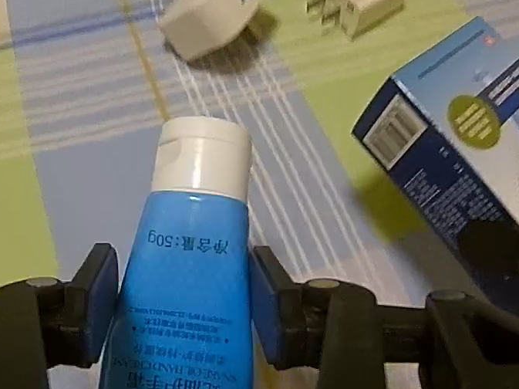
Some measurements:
**Question:** In the real world, how wide is the white cap at (200,154)?
**Answer:** 0.026 meters

**Question:** Which is the more distant of the white cap at (200,154) and the blue hand-cream tube?
Options: the blue hand-cream tube | the white cap
**Answer:** the white cap

